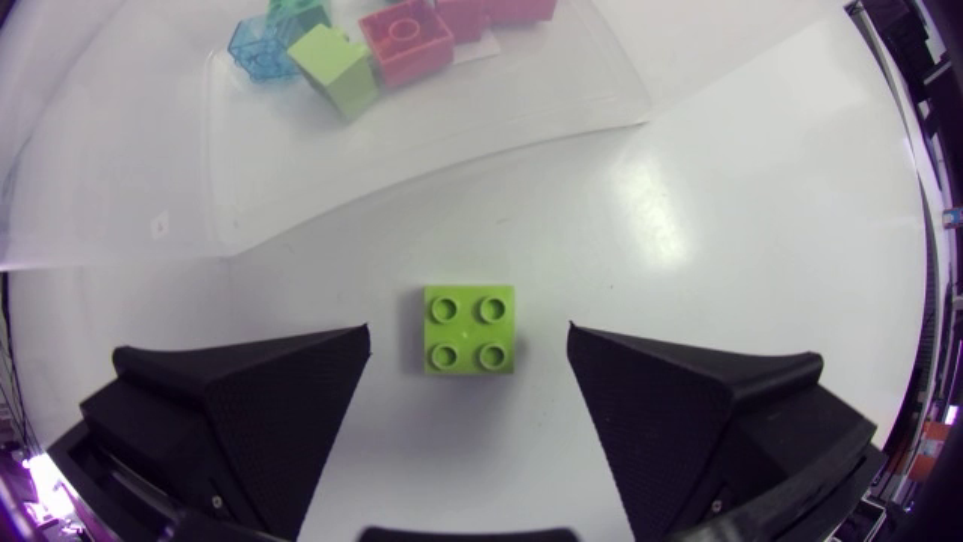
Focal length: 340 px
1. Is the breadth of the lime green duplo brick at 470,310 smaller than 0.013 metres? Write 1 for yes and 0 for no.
0
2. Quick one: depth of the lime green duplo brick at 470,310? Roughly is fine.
Roughly 11 centimetres.
